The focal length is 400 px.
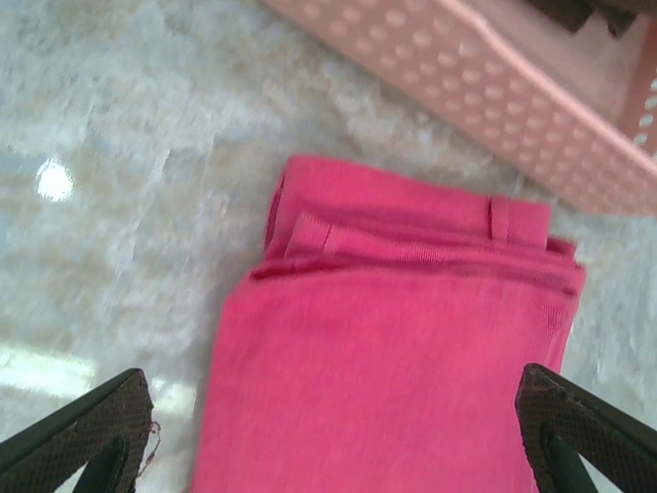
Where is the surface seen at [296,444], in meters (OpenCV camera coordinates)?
(-0.016, 0.098, 0.203)

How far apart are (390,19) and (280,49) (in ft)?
0.207

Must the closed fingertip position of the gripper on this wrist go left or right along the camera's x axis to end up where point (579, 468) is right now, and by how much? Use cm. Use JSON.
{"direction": "right", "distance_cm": 4.9}

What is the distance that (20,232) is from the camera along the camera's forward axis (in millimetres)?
168

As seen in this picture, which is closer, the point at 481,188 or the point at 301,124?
the point at 301,124

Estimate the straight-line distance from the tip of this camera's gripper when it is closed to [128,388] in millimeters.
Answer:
45

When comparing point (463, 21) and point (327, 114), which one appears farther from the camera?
point (327, 114)

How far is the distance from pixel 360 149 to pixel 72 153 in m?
0.141

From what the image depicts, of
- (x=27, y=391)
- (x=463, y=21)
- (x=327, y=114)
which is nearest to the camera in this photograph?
(x=463, y=21)

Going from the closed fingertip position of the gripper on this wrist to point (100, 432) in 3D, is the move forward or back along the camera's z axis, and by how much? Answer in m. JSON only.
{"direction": "back", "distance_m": 0.020}

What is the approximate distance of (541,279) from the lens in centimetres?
24.3

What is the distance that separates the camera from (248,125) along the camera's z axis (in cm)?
20.2

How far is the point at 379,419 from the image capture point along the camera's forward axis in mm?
223

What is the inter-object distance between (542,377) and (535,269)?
0.571 ft

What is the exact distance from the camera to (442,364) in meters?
0.237

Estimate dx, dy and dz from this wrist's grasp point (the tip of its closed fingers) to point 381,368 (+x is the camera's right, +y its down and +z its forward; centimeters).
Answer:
(2.8, 3.2, 12.6)

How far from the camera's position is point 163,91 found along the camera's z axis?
0.187 metres

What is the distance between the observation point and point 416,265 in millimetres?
206

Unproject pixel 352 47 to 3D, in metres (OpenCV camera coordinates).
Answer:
(0.013, -0.101, 0.199)

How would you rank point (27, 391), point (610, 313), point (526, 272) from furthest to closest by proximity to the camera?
point (610, 313), point (526, 272), point (27, 391)

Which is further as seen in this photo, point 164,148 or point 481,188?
point 481,188

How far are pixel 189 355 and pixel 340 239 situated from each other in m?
0.093

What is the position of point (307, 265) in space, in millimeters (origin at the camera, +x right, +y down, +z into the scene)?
(-9, 7, 184)

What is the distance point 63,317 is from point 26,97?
9.5 cm

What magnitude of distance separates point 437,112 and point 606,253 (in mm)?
189

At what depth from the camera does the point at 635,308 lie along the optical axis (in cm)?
32.2

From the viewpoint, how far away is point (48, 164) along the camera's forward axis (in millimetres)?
171
